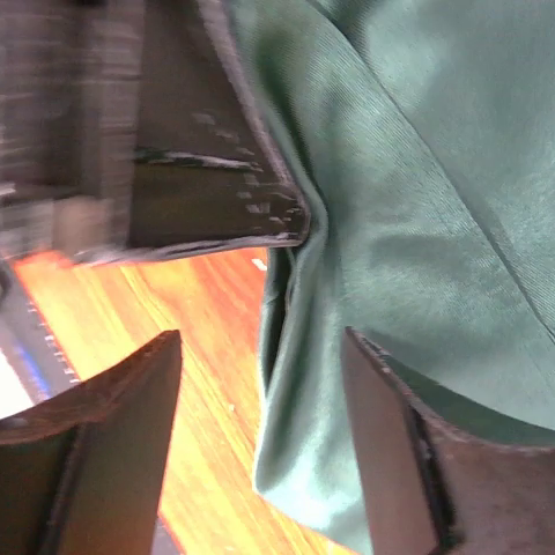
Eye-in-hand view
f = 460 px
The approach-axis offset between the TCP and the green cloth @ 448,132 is 1.3 inches.
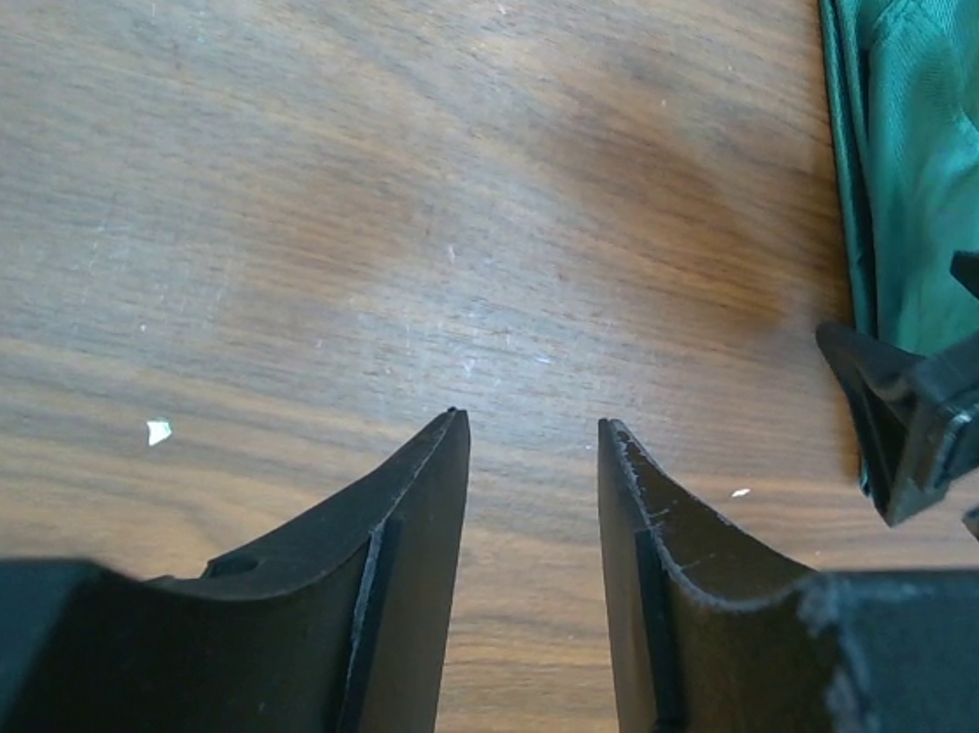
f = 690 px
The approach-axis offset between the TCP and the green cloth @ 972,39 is 7.3 inches.
